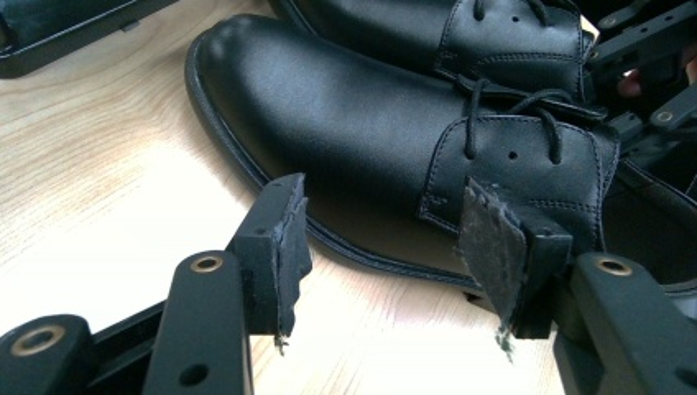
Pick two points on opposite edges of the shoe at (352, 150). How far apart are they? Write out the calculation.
Real span ≈ 18.5 cm
Endpoints: (196, 111), (599, 214)
Apparent span = √((599 - 196)² + (214 - 111)²) = 416 px
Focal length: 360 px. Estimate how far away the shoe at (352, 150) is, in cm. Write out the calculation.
Depth = focal length · real span / apparent span = 360 · 18.5 / 416 = 16.0 cm
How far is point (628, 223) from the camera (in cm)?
18.5
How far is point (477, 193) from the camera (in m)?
0.099
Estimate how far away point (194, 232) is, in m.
0.173
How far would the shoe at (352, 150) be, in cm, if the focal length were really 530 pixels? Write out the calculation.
Depth = focal length · real span / apparent span = 530 · 18.5 / 416 = 23.6 cm
